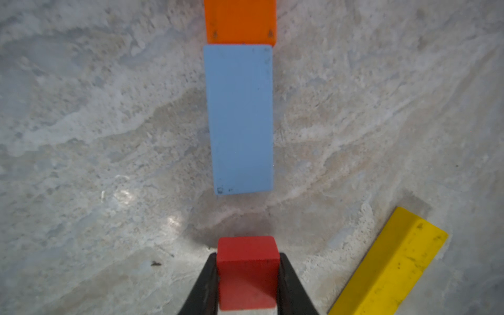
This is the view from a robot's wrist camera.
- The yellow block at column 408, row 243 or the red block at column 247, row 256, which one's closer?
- the red block
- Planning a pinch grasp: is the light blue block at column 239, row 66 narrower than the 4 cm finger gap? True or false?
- true
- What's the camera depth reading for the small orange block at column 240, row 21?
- about 6.9 cm
